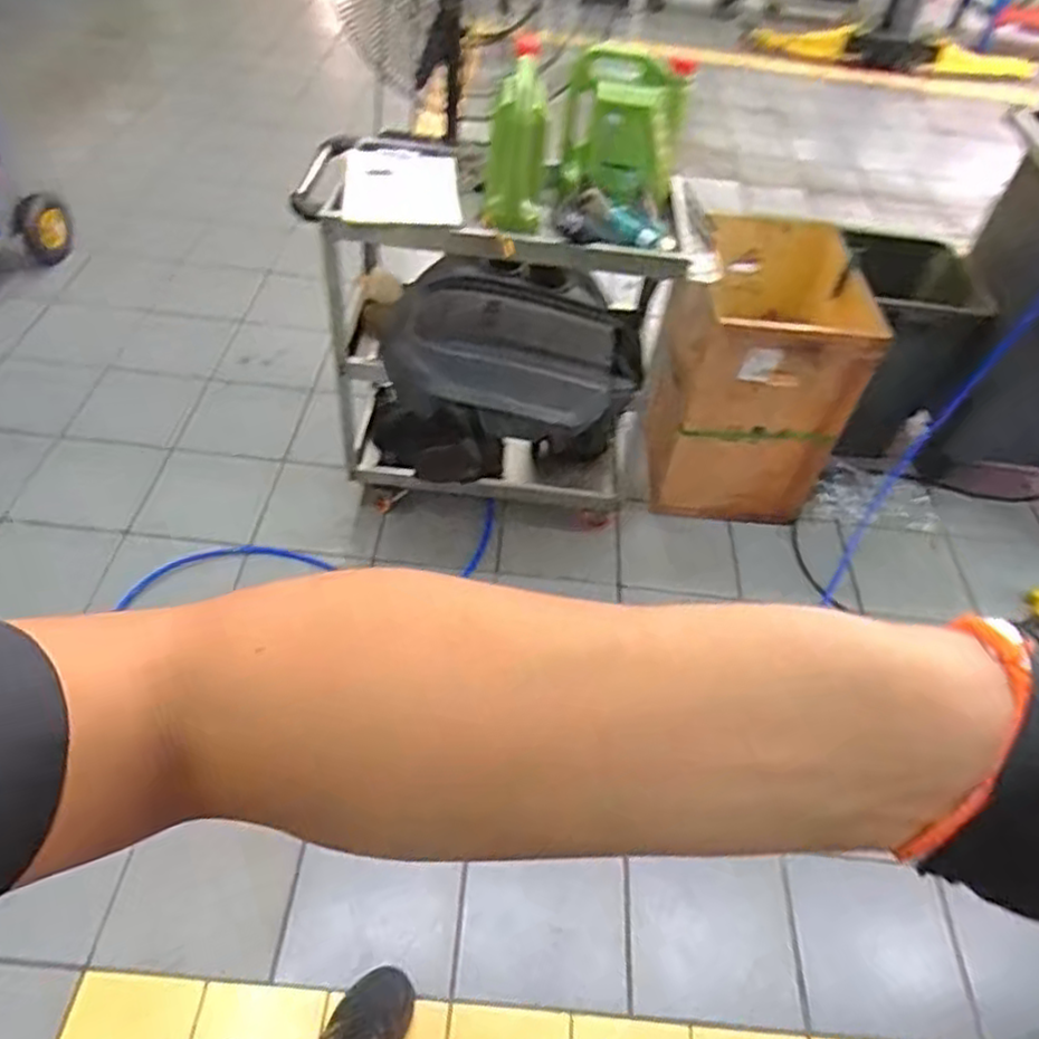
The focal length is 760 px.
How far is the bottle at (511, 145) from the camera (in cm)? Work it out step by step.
Opposite edges: (526, 35), (508, 232)
Real size ≈ 34.9 cm
Apparent size = √((526 − 508)² + (232 − 35)²) = 198 px
Distance from the camera = focal length × real size / apparent size = 760 × 34.9 / 198 = 134.0 cm
